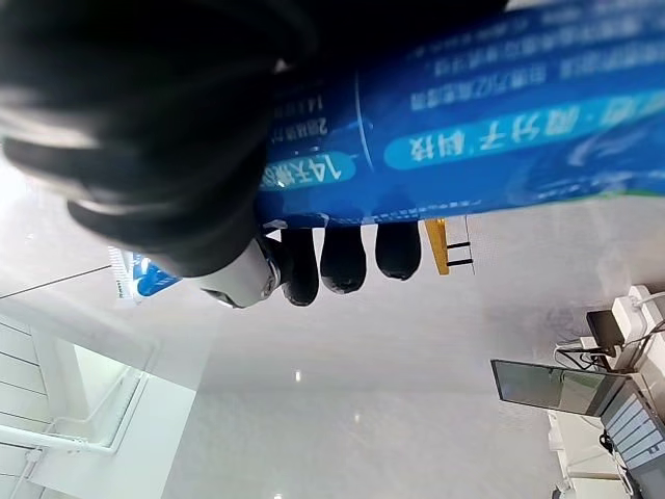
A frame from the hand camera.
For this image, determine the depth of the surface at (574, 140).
7.3 cm

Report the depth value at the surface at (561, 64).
6.6 cm

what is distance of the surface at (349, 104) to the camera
7.8 cm

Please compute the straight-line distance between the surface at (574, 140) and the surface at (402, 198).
3.9 cm

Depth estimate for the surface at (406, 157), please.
8.2 cm

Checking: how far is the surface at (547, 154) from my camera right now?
7.6 cm

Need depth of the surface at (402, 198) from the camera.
9.1 cm

